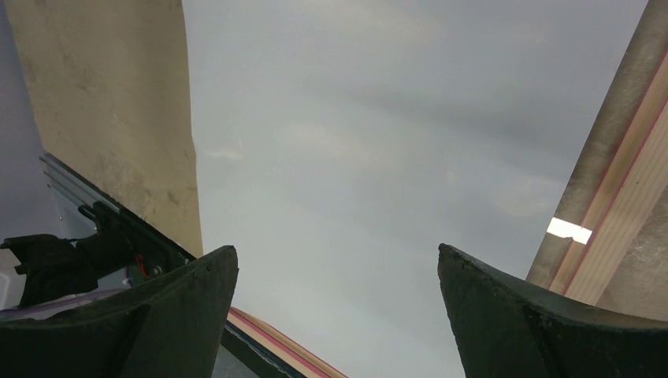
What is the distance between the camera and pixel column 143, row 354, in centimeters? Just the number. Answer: 7.7
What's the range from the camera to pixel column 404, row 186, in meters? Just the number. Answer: 0.241
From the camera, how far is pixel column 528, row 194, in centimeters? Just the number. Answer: 19.8
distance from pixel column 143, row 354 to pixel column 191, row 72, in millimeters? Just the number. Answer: 310
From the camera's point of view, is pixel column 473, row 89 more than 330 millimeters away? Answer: No.
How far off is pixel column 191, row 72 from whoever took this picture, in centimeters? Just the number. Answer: 32.8
